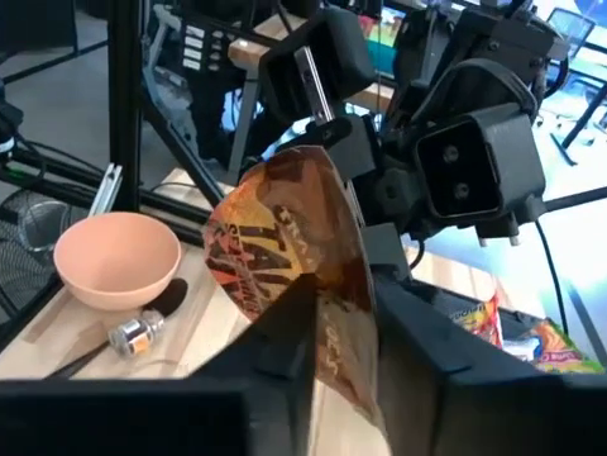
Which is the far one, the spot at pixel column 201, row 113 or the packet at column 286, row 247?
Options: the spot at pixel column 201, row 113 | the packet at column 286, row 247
the spot at pixel column 201, row 113

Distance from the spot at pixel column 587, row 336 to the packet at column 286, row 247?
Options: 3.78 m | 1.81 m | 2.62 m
2.62 m

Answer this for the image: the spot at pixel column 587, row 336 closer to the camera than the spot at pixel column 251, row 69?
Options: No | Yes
No

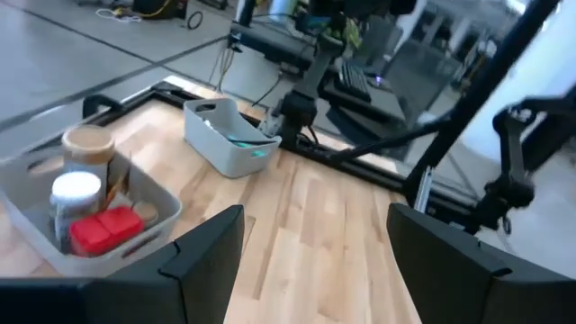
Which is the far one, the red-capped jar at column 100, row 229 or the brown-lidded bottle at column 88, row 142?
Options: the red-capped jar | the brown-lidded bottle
the brown-lidded bottle

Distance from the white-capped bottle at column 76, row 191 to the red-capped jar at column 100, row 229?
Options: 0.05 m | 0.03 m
0.05 m

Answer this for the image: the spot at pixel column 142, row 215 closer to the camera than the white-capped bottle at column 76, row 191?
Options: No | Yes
No

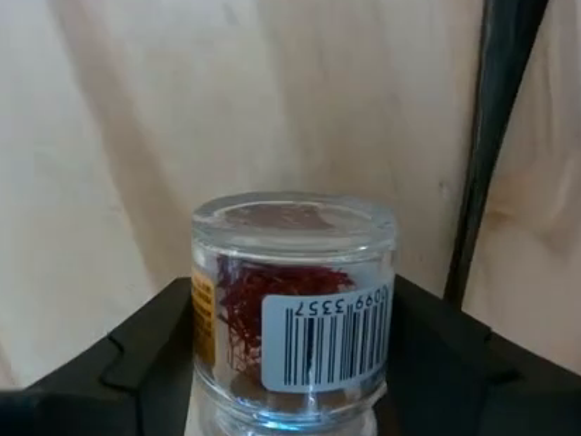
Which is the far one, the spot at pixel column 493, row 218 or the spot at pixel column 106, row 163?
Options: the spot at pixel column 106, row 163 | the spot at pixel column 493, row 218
the spot at pixel column 493, row 218

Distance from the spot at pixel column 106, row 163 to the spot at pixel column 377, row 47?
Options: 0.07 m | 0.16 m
0.07 m

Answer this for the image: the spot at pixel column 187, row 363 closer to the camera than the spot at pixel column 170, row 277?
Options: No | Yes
Yes

